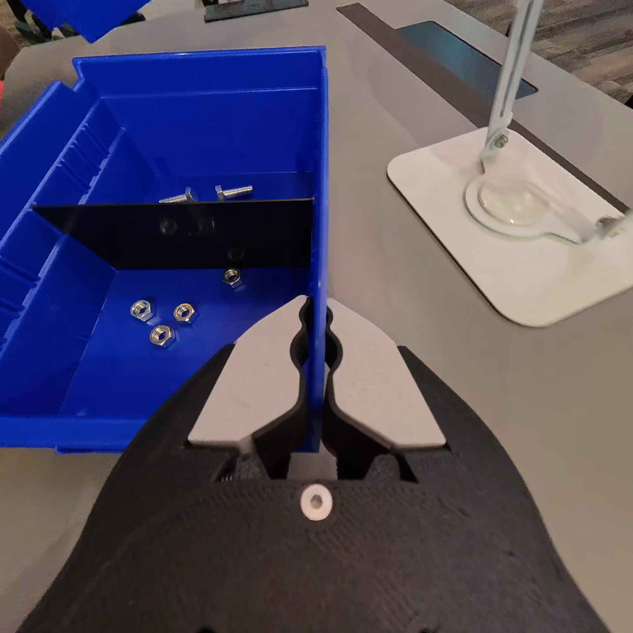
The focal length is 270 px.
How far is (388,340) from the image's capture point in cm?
9.8

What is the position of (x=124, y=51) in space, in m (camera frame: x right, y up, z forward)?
(-0.327, 0.452, 0.454)

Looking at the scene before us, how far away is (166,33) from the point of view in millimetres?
477

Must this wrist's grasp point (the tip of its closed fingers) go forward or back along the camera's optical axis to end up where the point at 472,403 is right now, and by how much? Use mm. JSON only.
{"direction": "forward", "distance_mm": 45}

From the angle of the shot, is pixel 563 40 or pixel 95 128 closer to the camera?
pixel 95 128

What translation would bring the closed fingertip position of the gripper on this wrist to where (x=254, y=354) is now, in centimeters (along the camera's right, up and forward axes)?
(-2.2, -2.1, -5.4)

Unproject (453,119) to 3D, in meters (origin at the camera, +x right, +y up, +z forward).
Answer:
(0.171, 0.246, 0.332)

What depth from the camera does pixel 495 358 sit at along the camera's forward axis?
20.3cm

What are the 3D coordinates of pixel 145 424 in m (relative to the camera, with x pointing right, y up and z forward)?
(-0.044, -0.028, 0.068)

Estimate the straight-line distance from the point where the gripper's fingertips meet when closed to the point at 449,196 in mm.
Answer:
218

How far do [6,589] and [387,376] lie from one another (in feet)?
0.85

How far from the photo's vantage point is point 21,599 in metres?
0.15

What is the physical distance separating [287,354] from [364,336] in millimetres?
30

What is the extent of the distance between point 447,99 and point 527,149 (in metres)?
0.13

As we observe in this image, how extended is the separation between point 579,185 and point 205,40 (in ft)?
1.97

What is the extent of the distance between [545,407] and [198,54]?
37.9cm

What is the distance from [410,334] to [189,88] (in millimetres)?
285

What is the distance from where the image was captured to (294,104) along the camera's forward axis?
24.4 centimetres

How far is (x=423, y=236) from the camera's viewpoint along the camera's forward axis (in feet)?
0.84

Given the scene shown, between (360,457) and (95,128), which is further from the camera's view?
(95,128)

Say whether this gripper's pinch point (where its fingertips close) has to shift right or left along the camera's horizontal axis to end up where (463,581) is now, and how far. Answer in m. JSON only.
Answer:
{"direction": "right", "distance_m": 0.022}

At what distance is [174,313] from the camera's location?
0.21 metres

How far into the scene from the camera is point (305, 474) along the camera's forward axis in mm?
175

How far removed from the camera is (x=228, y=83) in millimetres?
231

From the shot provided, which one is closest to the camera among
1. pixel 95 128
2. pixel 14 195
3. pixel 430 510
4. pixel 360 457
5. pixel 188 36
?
pixel 430 510

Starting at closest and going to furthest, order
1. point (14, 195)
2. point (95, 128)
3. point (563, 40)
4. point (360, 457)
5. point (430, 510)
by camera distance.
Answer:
point (430, 510) < point (360, 457) < point (14, 195) < point (95, 128) < point (563, 40)

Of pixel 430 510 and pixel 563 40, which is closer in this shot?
pixel 430 510
